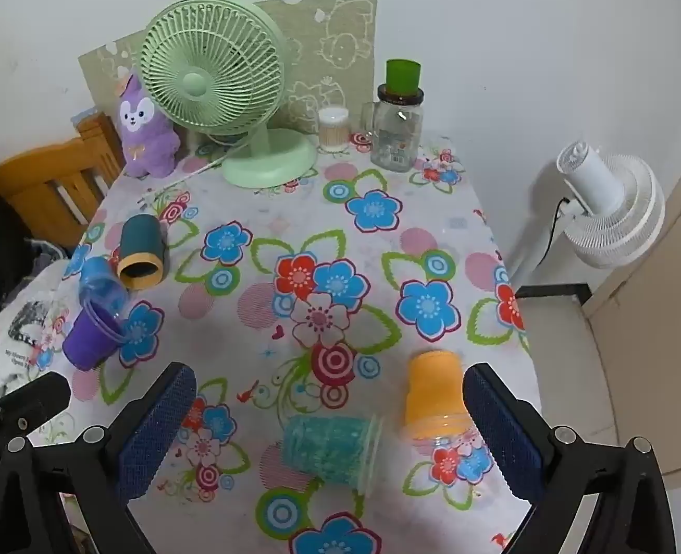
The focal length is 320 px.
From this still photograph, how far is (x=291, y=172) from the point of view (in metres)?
0.513

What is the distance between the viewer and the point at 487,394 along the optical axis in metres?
0.093

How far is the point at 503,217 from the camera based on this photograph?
0.814 meters

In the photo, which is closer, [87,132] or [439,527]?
[439,527]

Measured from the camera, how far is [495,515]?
232mm

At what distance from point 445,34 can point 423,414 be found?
591 millimetres

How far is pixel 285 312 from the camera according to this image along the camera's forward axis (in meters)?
0.374

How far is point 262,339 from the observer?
1.161 ft

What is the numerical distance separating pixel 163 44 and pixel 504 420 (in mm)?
444

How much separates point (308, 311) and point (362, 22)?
1.588ft

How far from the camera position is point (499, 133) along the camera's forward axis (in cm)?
60.1

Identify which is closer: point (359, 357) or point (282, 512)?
point (282, 512)

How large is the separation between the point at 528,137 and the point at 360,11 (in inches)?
18.21

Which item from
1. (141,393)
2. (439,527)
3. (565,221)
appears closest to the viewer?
(439,527)

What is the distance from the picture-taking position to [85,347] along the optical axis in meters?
0.289

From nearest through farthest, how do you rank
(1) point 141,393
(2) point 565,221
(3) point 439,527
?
(3) point 439,527, (1) point 141,393, (2) point 565,221

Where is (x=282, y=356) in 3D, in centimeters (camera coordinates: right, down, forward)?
(-6.4, 8.8, 34.2)

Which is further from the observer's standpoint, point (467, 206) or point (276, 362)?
point (467, 206)

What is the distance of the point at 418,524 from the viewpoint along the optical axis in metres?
0.236

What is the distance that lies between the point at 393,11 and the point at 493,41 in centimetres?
19.8

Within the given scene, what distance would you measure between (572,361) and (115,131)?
1.699 metres

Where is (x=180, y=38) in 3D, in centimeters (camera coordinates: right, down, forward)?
(-17.9, -27.1, 25.6)

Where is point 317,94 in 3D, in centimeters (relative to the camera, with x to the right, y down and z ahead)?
(-4.1, -34.7, 54.0)
